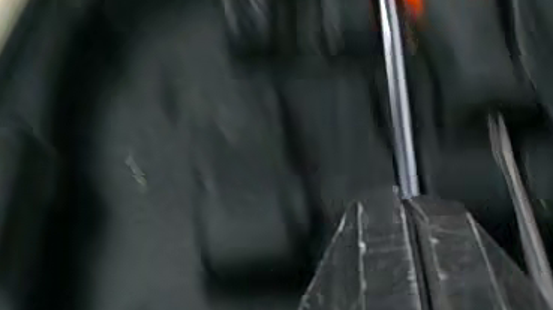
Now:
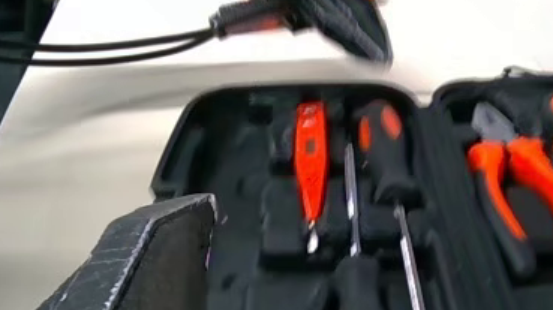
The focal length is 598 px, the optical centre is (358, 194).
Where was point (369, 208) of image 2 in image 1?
[435, 140]
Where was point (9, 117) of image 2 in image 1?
out of view
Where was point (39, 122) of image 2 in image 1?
out of view
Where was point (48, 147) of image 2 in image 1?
out of view
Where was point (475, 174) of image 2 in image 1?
out of view
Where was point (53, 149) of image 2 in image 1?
out of view
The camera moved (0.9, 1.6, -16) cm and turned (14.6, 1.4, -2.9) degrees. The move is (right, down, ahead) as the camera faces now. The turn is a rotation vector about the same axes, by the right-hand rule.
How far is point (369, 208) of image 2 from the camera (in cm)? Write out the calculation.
In image 1: (435, 140)
Lens distortion: small
With the camera's turn undone = (435, 140) rotated by (-14.6, -1.4, 2.9) degrees = (420, 297)
Shift in y = 297 − 208 = 89 px
Pixels from centre = 297 − 194 = 103 px
Depth = (focal length × move down − pixels from centre × move ahead) / shift = (598 × 1.6 − 103 × (-16)) / 89 = (956.8 − (-1648)) / 89 = 2604.8 / 89 = 29.3 cm
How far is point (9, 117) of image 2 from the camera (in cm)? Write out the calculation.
In image 1: out of view, so can't triangulate
Depth ≈ 38.9 cm
